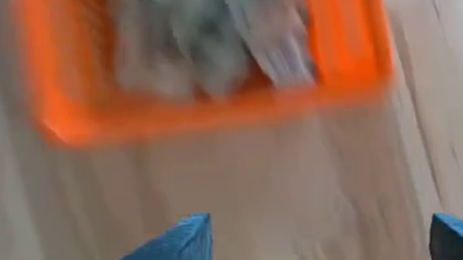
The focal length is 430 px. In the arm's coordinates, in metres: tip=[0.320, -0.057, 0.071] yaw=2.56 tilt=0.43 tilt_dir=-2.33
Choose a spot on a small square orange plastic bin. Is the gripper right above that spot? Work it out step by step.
Small square orange plastic bin: at (77, 111)
Where the gripper would land: (294, 209)
Error right in the image ≈ -0.079 m
Error up in the image ≈ 0.036 m
Image right, in the arm's axes = (cos(yaw), sin(yaw)) = (cos(2.56), sin(2.56)) = (-0.836, 0.549)
Image up, in the arm's axes = (-sin(yaw), cos(yaw)) = (-0.549, -0.836)
Move = error right × image right + error up × image up = -0.079 × (-0.836, 0.549) + 0.036 × (-0.549, -0.836) = (0.046, -0.073) m
Goal = tip + move = (0.320, -0.057) + (0.046, -0.073) = (0.366, -0.130) m
Length of the move = √(0.046² + (-0.073)²) = 0.086 m
Lined up (within 0.02 m)? 0.086 ≥ 0.02, so no
